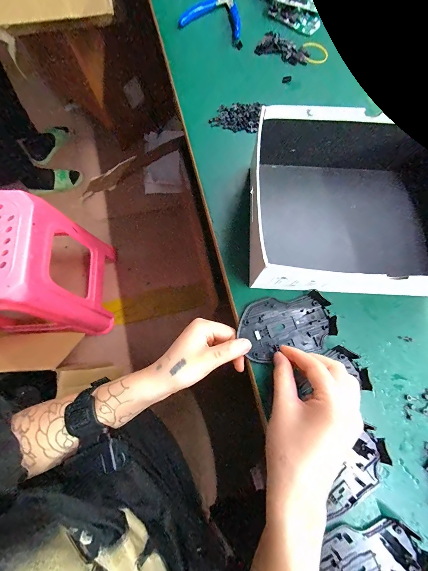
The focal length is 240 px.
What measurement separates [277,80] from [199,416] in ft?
1.87

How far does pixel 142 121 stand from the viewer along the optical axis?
1.19 m

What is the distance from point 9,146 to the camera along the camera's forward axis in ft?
3.79

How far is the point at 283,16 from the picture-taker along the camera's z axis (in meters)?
0.42

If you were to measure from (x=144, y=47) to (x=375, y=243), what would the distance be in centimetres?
117.8

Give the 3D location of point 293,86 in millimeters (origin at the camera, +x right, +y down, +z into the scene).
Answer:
(128, -320, 390)

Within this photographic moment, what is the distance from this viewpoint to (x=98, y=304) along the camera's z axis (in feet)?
2.88

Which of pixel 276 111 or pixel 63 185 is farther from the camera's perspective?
pixel 63 185

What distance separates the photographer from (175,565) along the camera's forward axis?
28.8 centimetres

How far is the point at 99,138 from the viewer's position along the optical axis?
1.26 meters

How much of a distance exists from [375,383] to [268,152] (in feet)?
1.03

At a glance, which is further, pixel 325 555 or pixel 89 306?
pixel 89 306

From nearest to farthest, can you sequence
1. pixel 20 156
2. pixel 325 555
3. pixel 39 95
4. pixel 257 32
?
pixel 325 555, pixel 257 32, pixel 39 95, pixel 20 156

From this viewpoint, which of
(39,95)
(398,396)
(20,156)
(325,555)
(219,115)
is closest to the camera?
(325,555)

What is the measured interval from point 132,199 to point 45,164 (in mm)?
534

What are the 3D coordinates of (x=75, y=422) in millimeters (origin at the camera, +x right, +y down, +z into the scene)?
(-155, 153, 272)

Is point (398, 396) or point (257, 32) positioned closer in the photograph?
point (398, 396)

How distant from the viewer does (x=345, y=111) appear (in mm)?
270

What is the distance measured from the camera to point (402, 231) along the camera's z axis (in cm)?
31.5

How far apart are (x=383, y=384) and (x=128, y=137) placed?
1454 millimetres

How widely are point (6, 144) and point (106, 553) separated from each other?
5.119 ft

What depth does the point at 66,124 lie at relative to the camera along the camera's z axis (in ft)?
3.74

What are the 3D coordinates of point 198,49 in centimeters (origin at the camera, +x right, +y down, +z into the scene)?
(-2.5, -39.5, 40.5)
